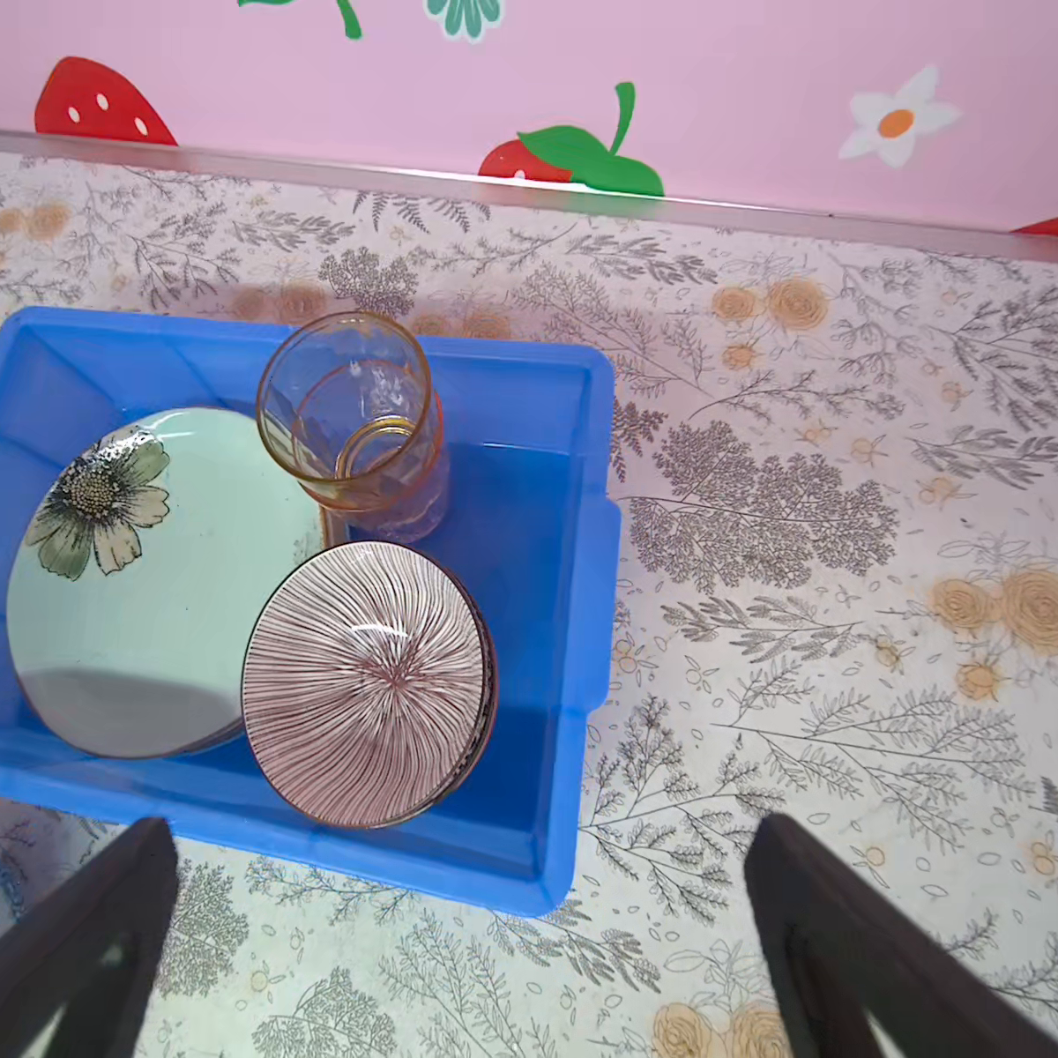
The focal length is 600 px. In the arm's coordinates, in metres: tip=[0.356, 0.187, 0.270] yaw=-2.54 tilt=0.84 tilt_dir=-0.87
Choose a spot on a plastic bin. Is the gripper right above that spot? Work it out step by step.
Plastic bin: pixel (138, 324)
Spot straight below the gripper: (506, 788)
Gap right in the image ~ -0.204 m
Gap up in the image ~ 0.238 m
Image right, in the arm's axes = (cos(yaw), sin(yaw)) = (cos(-2.54), sin(-2.54)) = (-0.824, -0.566)
Image up, in the arm's axes = (-sin(yaw), cos(yaw)) = (0.566, -0.824)
Move = gap right * image right + gap up * image up = -0.204 * (-0.824, -0.566) + 0.238 * (0.566, -0.824) = (0.303, -0.081) m
Goal = tip + move = (0.356, 0.187) + (0.303, -0.081) = (0.659, 0.106) m
Length of the move = sqrt(0.303**2 + (-0.081)**2) = 0.314 m
Lined up (within 0.02 m)? 0.314 >= 0.02, so no
